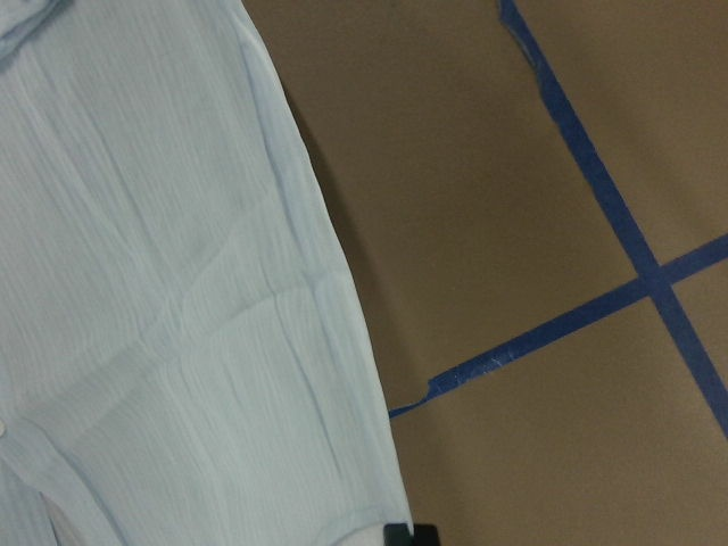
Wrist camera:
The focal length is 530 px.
Along the viewing direction, how far away is the surface at (344, 476)?
It's about 0.250 m away.

Checking: how far is the surface at (247, 79) from the surface at (191, 89)?
Around 0.031 m.

How far does the camera sit from the surface at (107, 451)?
Approximately 0.288 m.

